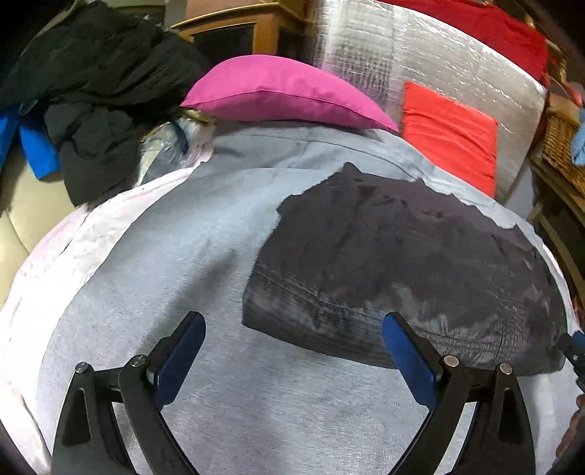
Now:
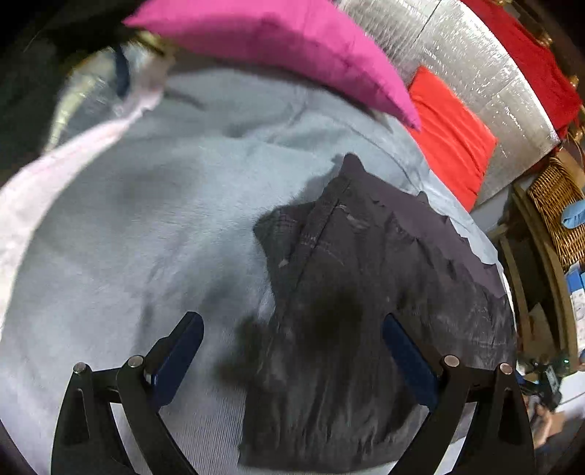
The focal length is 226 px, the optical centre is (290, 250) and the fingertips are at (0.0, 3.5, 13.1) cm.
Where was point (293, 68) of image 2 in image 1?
[290, 116]
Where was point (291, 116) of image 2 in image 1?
[301, 149]
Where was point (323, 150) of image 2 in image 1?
[327, 166]
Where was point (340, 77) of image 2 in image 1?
[321, 112]
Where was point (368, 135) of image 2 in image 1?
[360, 148]
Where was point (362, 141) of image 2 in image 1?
[357, 154]
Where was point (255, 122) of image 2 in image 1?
[278, 158]
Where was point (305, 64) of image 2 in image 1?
[296, 111]
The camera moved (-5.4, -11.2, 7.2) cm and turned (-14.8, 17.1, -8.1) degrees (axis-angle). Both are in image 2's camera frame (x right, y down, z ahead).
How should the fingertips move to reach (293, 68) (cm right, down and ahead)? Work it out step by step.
Match in image 1: (290, 116)
Lens distortion: too large to triangulate
Estimated depth ≈ 18.5 cm
Right of the camera ≈ 0.4 cm
Down from the camera ≈ -19.8 cm
Offset = (right, down, depth) - fingertips = (0.4, -19.8, 18.5) - (0.0, 3.5, 13.1) = (0.4, -23.3, 5.4) cm
Between the fingers? no
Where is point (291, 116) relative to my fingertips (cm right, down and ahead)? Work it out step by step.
Match in image 1: (301, 149)
Lens distortion: too large to triangulate
Estimated depth ≈ 23.9 cm
Right of the camera ≈ 0.1 cm
Down from the camera ≈ -16.3 cm
Offset = (right, down, depth) - fingertips = (0.1, -16.3, 23.9) - (0.0, 3.5, 13.1) = (0.1, -19.8, 10.8) cm
Between the fingers? no
